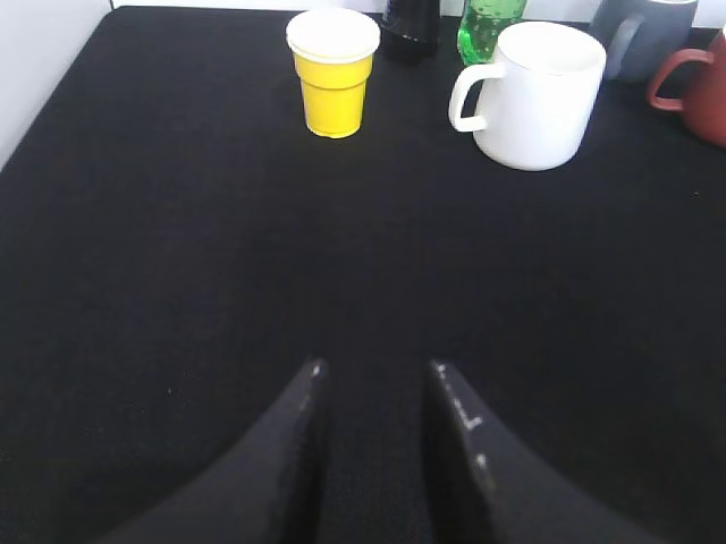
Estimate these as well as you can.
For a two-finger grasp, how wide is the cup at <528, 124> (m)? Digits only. 0.106
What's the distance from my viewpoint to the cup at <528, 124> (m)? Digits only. 0.430
